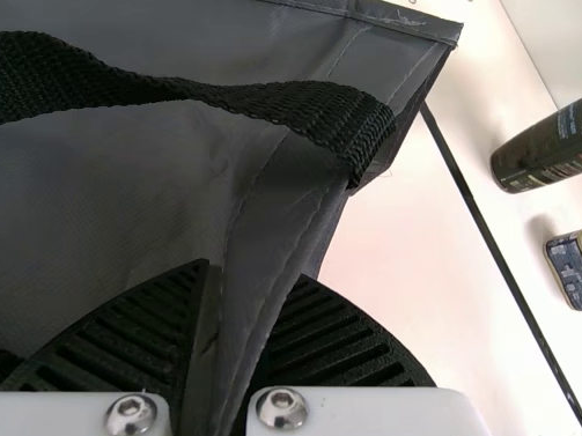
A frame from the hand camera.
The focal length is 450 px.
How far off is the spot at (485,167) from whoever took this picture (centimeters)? Approximately 57.7 cm
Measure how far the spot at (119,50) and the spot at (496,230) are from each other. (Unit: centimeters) Approximately 46.8 cm
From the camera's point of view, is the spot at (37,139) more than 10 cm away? Yes
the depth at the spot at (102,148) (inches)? Approximately 8.2 in
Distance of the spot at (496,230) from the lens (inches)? Approximately 21.5 in
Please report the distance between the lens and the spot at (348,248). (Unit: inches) Approximately 16.8 in
